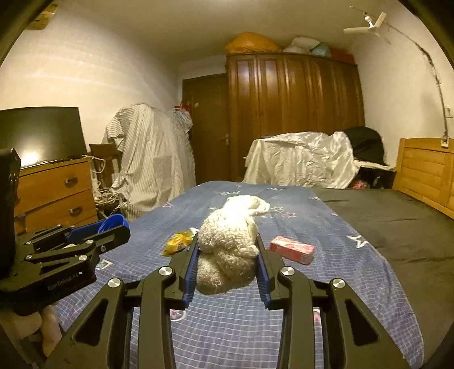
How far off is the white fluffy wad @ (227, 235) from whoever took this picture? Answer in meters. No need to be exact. 0.10 meters.
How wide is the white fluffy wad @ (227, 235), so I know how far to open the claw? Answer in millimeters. 37 millimeters.
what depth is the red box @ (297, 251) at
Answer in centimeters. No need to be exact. 43 centimeters.
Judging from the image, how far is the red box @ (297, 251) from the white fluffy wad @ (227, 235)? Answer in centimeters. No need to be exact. 40 centimeters.
